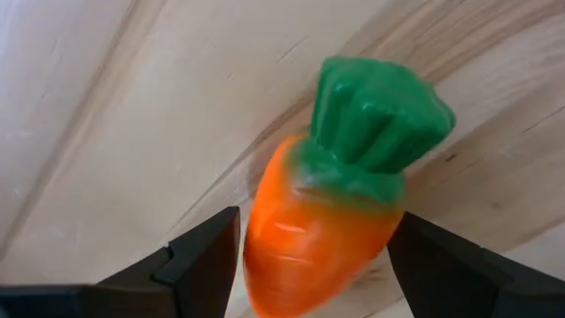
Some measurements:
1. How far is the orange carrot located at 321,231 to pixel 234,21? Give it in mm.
Around 71 mm.
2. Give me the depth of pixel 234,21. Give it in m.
About 0.102 m.
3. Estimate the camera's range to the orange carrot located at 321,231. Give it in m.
Estimated at 0.084 m.
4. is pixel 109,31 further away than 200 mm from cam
no
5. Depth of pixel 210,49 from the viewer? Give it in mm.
106 mm, roughly.
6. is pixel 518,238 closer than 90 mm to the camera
no
